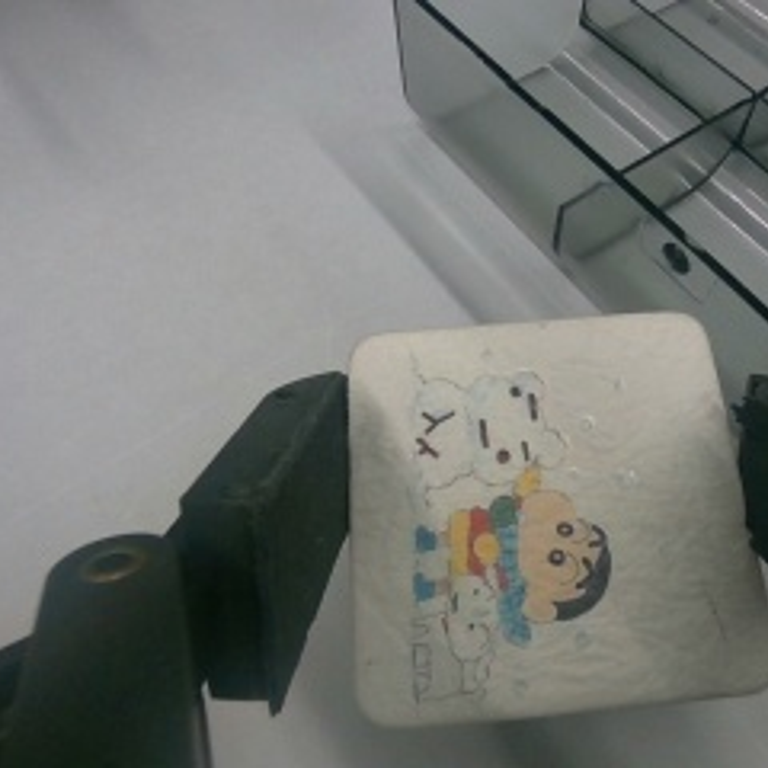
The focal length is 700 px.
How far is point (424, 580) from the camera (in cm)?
8.6
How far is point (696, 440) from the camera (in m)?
0.09
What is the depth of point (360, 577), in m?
0.09
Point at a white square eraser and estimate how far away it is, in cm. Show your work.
Location: (558, 584)
Edge pixels: (354, 534), (740, 503)
Apparent size = sqrt((740 - 354)^2 + (534 - 503)^2) = 387 px
True size: about 4.9 cm
Distance = focal length * true size / apparent size = 700 * 4.9 / 387 = 8.9 cm
